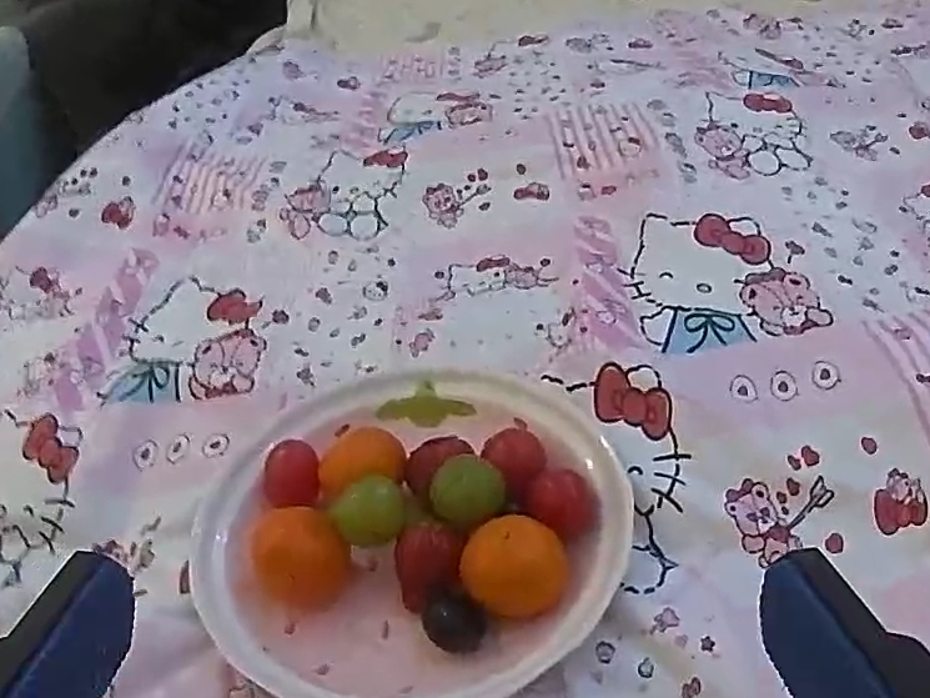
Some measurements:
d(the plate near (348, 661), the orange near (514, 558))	8.4 centimetres
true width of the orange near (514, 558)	4.4 centimetres
